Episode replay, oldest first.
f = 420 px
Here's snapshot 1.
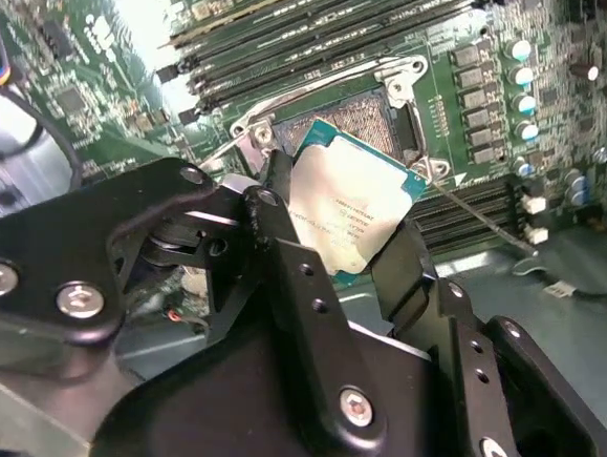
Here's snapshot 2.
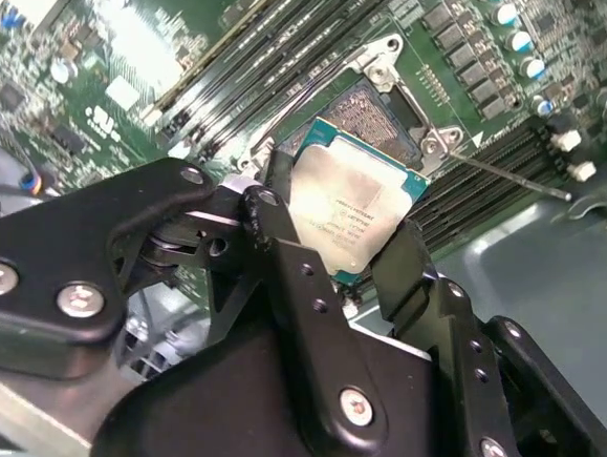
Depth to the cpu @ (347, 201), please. 14.2 centimetres
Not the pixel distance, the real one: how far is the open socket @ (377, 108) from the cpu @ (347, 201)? 8.3 centimetres
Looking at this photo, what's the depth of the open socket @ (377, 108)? 20.5 centimetres
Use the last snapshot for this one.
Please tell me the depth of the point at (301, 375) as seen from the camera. 6.5 centimetres
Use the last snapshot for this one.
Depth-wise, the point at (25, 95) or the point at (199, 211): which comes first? The point at (199, 211)
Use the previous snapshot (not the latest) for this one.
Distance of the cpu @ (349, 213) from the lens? 14.5 centimetres
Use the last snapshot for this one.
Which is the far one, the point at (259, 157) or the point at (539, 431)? The point at (259, 157)
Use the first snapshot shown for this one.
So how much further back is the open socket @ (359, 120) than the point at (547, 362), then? 10.7 centimetres
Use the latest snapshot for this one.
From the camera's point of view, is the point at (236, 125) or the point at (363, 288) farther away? The point at (363, 288)
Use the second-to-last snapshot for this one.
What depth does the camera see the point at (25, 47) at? 20.1 centimetres
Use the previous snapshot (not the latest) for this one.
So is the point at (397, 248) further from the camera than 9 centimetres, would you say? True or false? True
